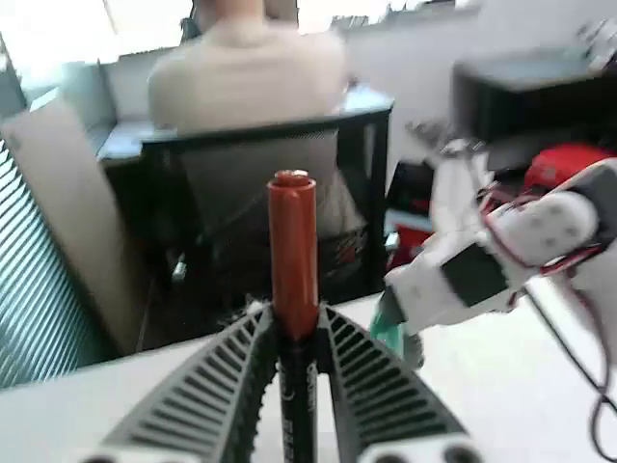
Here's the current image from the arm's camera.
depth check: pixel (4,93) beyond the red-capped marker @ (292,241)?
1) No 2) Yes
2)
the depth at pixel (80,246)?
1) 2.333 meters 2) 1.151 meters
2)
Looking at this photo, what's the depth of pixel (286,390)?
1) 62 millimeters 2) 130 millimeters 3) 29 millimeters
2)
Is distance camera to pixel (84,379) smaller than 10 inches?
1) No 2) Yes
1)
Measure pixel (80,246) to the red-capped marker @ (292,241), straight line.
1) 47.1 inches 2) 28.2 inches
1)
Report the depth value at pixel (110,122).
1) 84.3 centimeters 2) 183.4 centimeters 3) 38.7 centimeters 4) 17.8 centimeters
2)
